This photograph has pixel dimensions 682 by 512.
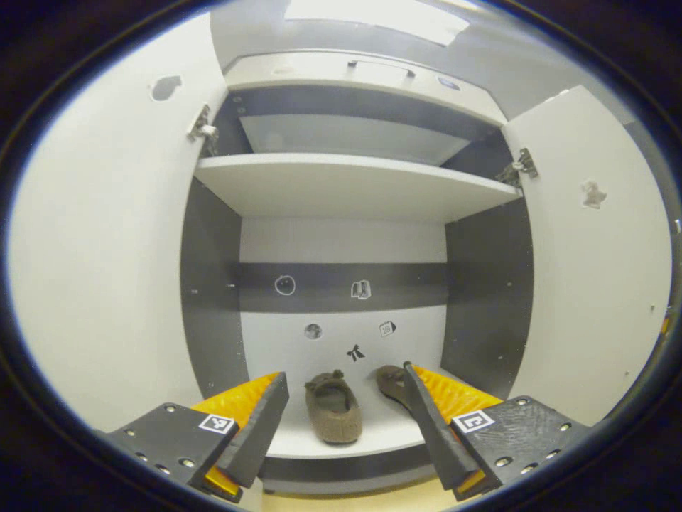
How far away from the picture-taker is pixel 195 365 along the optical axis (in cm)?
22.2

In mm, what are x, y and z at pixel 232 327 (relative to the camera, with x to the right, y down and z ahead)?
(-223, 166, 407)

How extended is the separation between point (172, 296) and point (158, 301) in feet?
0.094

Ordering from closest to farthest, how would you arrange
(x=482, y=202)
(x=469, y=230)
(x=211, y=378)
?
(x=211, y=378)
(x=482, y=202)
(x=469, y=230)

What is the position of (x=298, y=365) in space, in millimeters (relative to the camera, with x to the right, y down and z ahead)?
(-102, 300, 481)

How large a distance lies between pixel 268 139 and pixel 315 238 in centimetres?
28.8

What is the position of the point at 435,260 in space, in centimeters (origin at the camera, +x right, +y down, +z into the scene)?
(24.8, 1.3, 55.6)

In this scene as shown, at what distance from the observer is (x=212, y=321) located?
313 millimetres

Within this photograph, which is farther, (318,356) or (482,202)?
(318,356)

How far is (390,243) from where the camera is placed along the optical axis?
542 millimetres

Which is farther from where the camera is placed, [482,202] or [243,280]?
[243,280]

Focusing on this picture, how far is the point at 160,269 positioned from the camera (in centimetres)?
17.4

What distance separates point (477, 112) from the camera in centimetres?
29.1

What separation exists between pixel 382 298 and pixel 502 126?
1.733 ft

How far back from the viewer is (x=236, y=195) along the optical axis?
0.346 m

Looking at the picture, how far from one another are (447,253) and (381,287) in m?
0.214

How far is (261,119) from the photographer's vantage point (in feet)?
1.166

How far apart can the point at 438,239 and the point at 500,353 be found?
36.1cm

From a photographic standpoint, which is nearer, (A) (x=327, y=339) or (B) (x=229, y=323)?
(B) (x=229, y=323)

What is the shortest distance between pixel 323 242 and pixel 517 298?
0.438 metres

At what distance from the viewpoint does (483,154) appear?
380mm

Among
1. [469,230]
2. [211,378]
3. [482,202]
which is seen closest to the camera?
[211,378]

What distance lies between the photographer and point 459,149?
45.7 cm
